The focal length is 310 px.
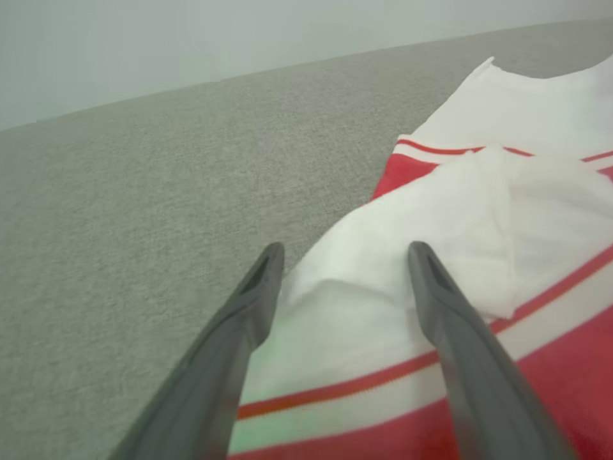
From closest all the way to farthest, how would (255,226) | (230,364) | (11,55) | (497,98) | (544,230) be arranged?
(230,364), (544,230), (255,226), (497,98), (11,55)

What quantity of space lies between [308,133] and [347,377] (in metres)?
0.147

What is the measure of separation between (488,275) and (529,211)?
0.033 meters

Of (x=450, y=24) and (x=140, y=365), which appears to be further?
(x=450, y=24)

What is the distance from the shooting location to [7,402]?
11.3 cm

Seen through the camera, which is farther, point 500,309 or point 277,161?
point 277,161

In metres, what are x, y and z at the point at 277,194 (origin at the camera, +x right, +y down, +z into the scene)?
(-0.014, -0.018, 0.158)

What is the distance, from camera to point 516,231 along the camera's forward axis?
101mm

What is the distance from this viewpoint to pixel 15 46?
1.252 feet

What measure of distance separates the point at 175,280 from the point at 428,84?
21.0cm

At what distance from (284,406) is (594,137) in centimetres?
19.3

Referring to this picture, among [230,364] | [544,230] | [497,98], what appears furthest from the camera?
[497,98]

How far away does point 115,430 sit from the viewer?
10.1cm

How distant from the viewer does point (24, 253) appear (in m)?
0.161

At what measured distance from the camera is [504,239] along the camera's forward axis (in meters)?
0.098

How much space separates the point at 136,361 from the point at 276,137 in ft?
0.453

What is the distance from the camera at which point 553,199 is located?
0.105 metres

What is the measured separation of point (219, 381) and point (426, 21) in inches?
21.71

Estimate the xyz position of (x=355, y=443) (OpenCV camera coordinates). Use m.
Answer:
(0.013, 0.057, 0.077)

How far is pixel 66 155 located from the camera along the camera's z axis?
0.735 feet

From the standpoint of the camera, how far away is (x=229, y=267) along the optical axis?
133 millimetres

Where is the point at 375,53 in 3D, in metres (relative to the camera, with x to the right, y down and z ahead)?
(0.065, -0.166, 0.288)

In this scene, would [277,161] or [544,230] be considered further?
[277,161]
